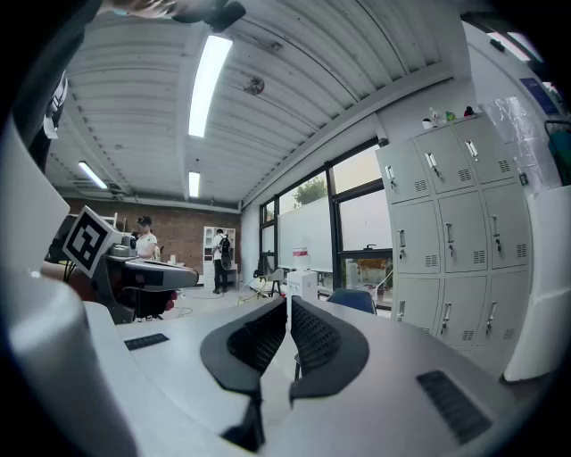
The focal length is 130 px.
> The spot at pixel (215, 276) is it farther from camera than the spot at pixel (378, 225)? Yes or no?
yes
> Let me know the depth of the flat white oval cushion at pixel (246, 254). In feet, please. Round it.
not found
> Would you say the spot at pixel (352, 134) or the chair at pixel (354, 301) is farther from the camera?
the spot at pixel (352, 134)
